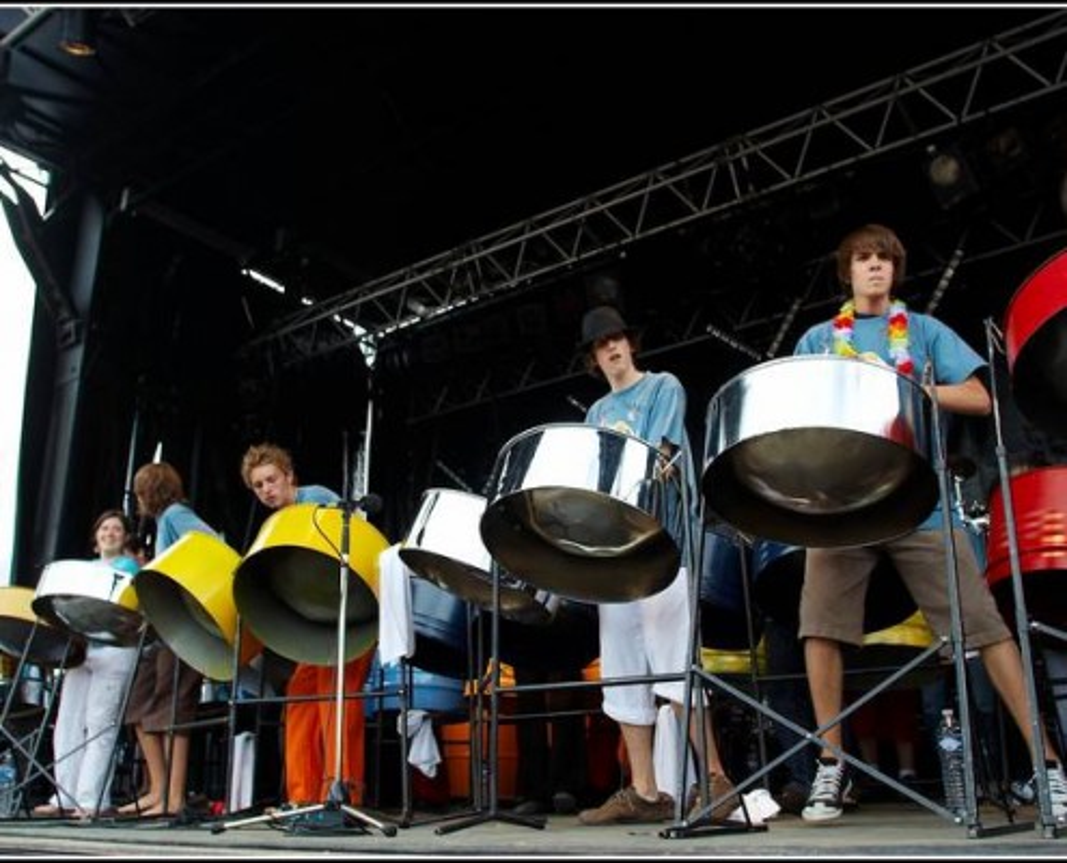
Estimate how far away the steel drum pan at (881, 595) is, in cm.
212.5
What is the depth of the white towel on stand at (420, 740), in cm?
326.8
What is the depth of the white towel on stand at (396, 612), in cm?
233.0
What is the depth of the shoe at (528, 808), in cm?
275.1
